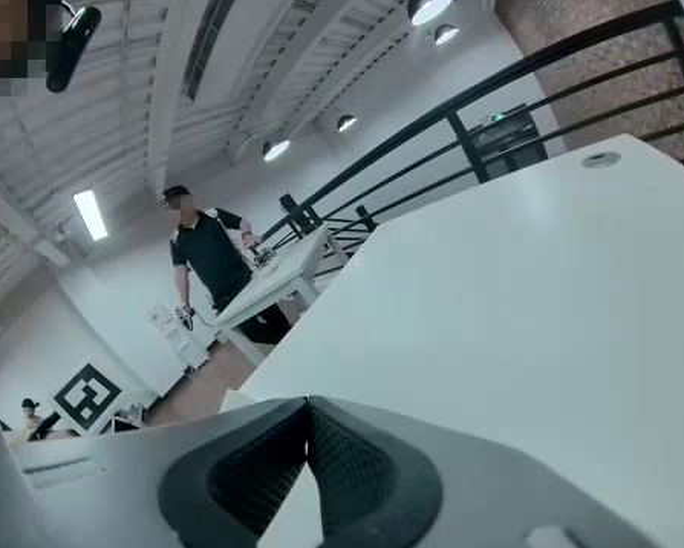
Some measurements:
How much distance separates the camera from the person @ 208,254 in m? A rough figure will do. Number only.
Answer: 1.4
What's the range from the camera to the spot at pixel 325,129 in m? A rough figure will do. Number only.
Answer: 5.7
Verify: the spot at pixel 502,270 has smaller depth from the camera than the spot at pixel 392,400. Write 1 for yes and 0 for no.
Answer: 0
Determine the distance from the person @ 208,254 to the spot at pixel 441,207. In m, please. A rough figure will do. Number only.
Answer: 1.4
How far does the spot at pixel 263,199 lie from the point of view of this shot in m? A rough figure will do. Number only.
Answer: 4.6
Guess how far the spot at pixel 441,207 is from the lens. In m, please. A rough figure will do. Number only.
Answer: 0.5
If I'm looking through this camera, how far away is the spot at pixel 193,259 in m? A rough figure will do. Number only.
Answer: 1.3
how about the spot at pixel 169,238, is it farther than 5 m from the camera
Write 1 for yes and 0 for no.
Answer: 0
